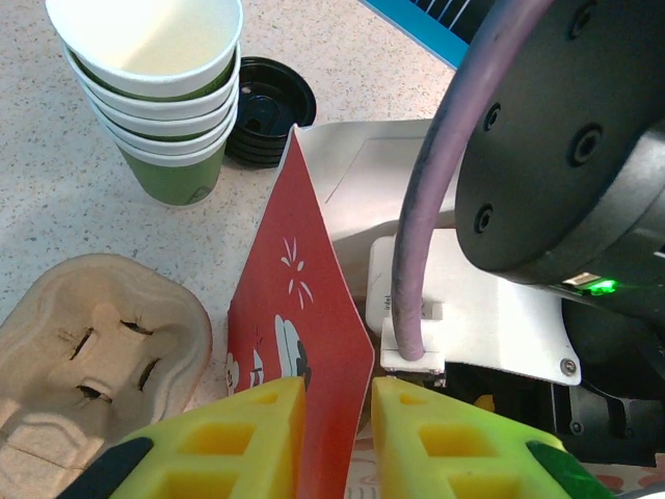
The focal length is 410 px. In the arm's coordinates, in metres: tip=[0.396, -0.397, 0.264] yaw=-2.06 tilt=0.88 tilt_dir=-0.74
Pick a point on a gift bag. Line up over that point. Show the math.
Gift bag: at (301, 312)
Where the gripper would land: (337, 397)
Error right in the image ≈ -0.006 m
Error up in the image ≈ 0.023 m
Image right, in the arm's axes = (cos(yaw), sin(yaw)) = (cos(-2.06), sin(-2.06)) = (-0.470, -0.883)
Image up, in the arm's axes = (-sin(yaw), cos(yaw)) = (0.883, -0.470)
Move = error right × image right + error up × image up = -0.006 × (-0.470, -0.883) + 0.023 × (0.883, -0.470) = (0.023, -0.006) m
Goal = tip + move = (0.396, -0.397) + (0.023, -0.006) = (0.419, -0.403) m
Length of the move = √(0.023² + (-0.006)²) = 0.024 m
Lined up to begin with (within 0.02 m)? 0.024 ≥ 0.02, so no
